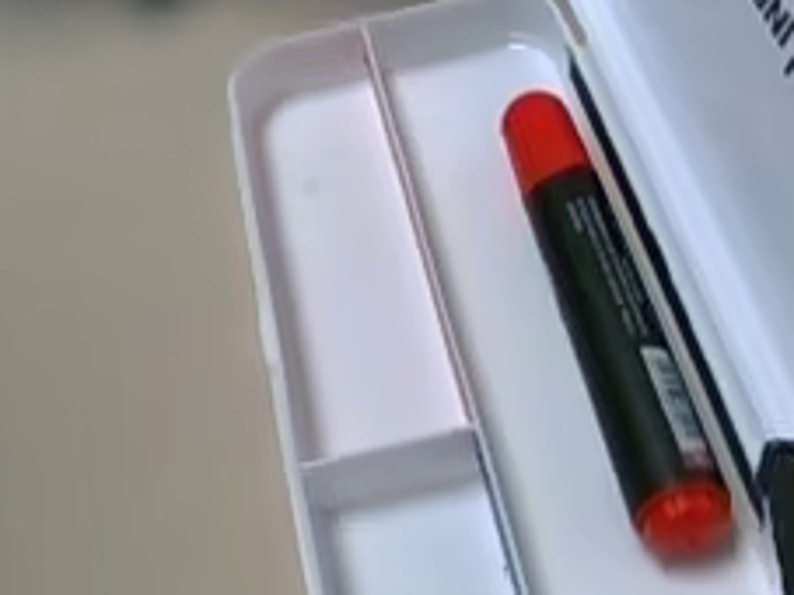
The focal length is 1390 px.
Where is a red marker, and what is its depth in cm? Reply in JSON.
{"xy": [652, 432], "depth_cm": 25.5}
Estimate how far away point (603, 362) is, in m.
0.271
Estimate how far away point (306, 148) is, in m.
0.360
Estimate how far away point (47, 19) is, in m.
0.423
